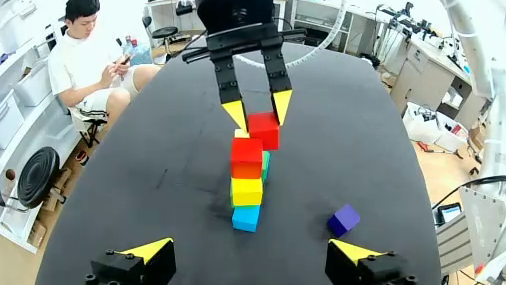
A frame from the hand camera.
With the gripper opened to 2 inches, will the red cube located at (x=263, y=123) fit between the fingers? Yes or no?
yes

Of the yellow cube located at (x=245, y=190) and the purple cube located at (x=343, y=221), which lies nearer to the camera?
the yellow cube

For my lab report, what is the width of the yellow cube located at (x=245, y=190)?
1.2 inches

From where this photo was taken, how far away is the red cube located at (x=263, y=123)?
8.6 inches

